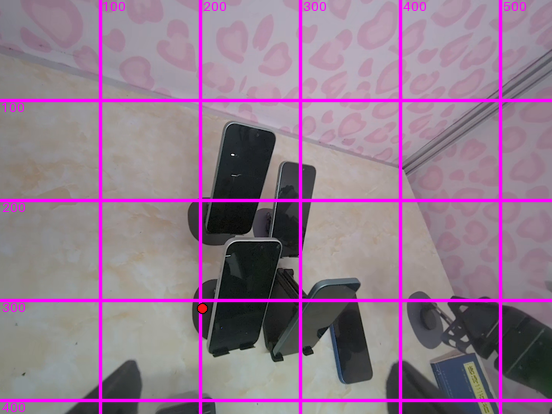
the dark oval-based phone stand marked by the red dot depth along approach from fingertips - 217 mm
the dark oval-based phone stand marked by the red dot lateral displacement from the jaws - Left by 83 mm
